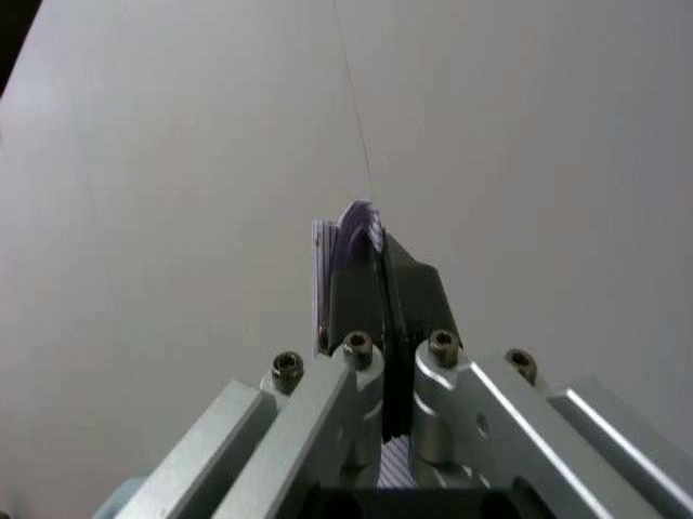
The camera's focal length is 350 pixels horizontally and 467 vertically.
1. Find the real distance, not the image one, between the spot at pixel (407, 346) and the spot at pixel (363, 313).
0.7 in
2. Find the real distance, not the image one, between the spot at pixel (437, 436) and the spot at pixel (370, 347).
1.0 in
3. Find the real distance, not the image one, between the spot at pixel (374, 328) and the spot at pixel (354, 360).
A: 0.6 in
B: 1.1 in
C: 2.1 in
A
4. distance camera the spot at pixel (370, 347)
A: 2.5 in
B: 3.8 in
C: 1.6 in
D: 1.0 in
B
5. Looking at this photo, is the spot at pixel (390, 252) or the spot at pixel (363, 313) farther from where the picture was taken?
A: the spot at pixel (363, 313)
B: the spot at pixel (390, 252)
B
